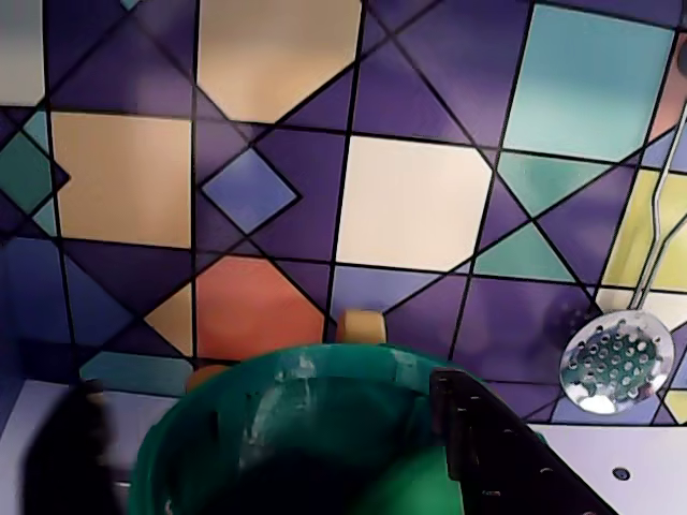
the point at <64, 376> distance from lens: 53.8 centimeters
